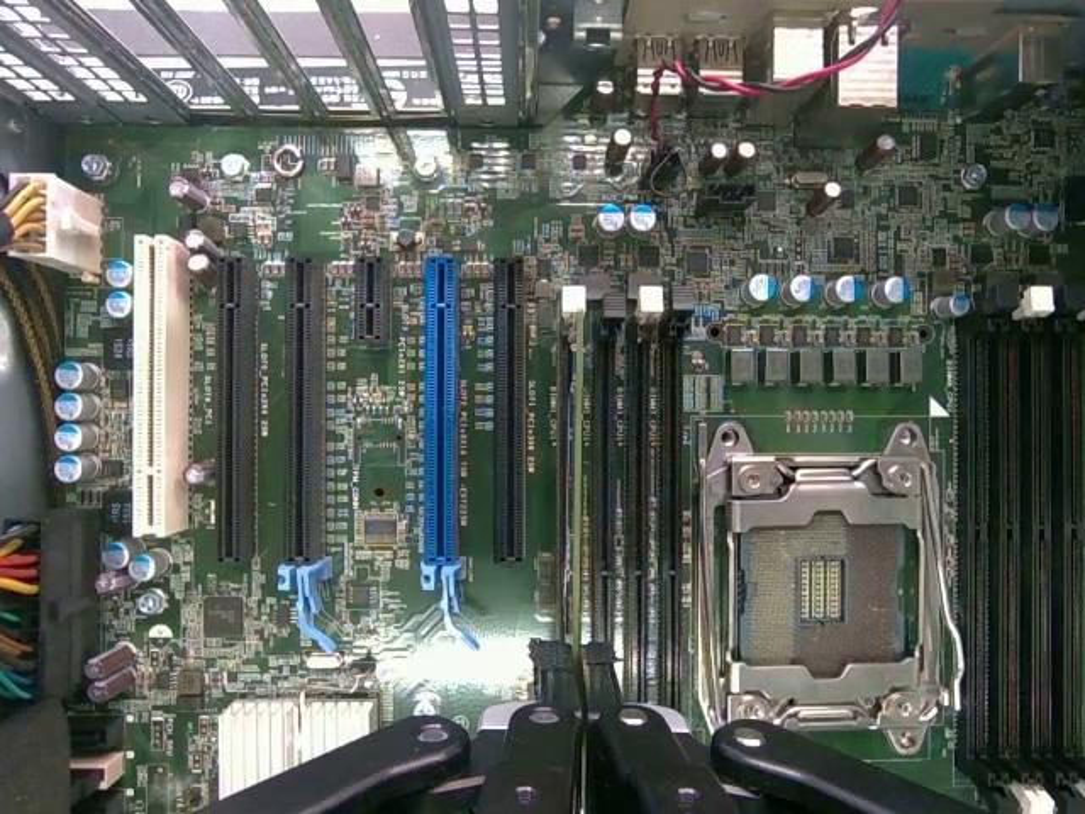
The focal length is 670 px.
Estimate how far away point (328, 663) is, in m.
0.202
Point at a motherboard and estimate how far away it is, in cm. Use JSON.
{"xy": [458, 399], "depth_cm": 20.4}
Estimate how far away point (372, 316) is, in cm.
19.7
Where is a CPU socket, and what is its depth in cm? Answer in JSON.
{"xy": [823, 580], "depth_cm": 20.4}
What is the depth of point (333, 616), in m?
0.203
